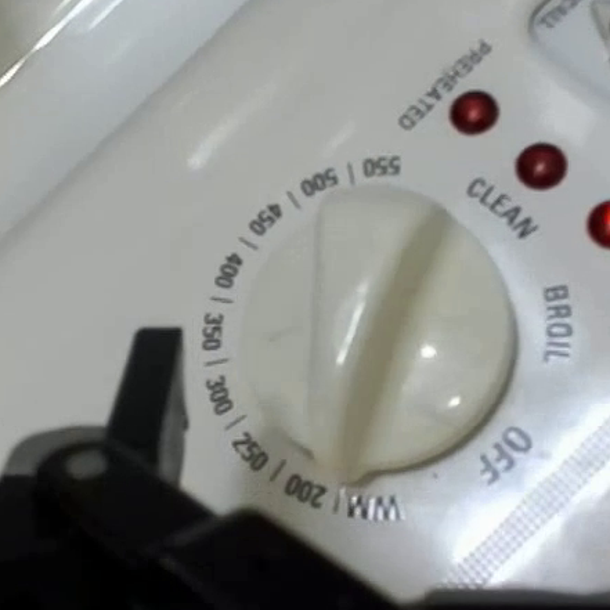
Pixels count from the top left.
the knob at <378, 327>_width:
2.0 in.
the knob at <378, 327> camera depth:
7.2 in.
